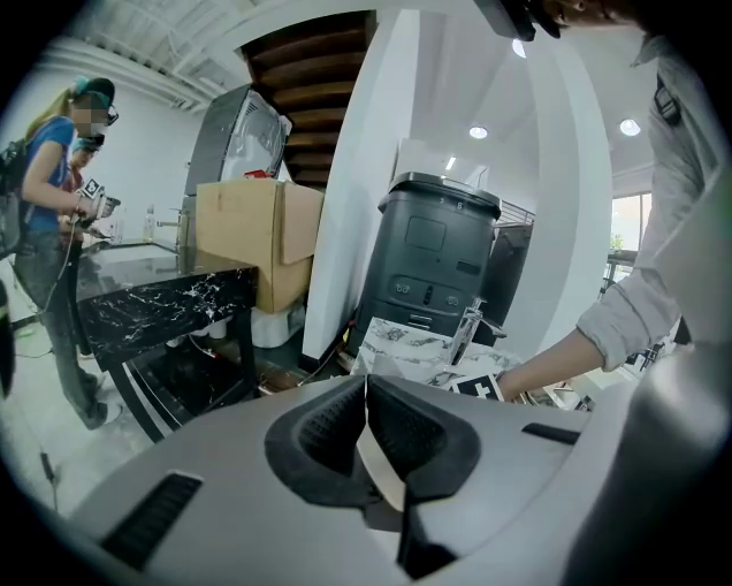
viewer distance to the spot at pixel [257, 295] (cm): 61.0
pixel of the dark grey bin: [441, 269]
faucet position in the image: [469, 332]
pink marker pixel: no pink marker in view
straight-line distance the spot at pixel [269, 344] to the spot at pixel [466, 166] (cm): 546.5
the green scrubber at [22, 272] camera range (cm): not found
